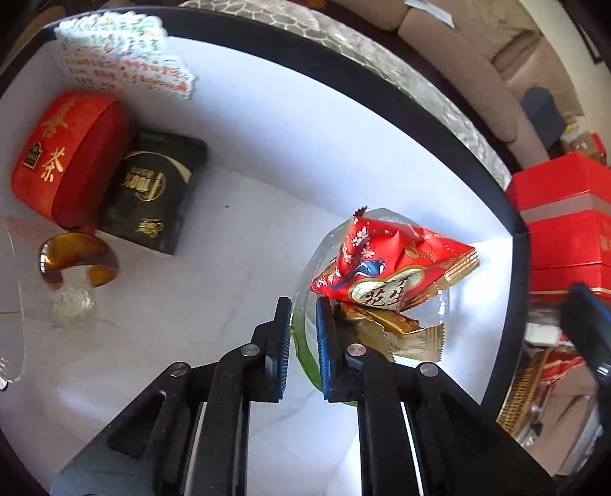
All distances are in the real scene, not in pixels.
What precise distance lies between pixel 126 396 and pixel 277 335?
14.5 cm

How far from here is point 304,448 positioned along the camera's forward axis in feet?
0.470

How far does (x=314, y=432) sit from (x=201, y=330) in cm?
12.2

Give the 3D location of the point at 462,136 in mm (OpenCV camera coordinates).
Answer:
(236, -165, 265)

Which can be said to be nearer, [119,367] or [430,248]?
[430,248]

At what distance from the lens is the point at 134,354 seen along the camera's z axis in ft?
0.384

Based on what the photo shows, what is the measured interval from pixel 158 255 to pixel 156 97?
0.097 m

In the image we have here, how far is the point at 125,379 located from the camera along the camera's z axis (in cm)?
11.1

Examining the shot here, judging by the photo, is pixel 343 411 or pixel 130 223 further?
pixel 343 411

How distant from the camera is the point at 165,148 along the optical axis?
0.371ft

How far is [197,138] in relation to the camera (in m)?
0.124

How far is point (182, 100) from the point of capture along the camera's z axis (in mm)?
94

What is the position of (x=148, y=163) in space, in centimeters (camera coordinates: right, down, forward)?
(-8.9, -4.9, 10.8)

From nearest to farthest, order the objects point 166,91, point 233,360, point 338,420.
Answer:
point 233,360, point 166,91, point 338,420

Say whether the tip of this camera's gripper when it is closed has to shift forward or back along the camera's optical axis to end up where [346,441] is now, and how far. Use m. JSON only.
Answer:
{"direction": "forward", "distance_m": 0.025}

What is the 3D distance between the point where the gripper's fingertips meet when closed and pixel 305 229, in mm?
56

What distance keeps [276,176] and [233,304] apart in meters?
0.085

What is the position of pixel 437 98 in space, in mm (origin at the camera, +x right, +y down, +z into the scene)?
(201, -225, 262)

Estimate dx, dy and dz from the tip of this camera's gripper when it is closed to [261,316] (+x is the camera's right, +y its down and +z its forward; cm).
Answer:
(-2.7, 1.0, 1.7)

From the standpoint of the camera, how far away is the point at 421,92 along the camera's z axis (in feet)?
0.822

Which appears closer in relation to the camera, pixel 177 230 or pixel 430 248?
pixel 430 248

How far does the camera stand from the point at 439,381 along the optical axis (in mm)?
54

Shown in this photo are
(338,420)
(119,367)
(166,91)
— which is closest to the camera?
(166,91)

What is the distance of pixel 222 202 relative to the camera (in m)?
0.146

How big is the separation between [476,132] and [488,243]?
332 mm

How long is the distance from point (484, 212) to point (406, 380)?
0.293 feet

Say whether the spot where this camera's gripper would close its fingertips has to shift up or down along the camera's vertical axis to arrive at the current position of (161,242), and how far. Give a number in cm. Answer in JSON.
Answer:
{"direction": "up", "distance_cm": 3.8}
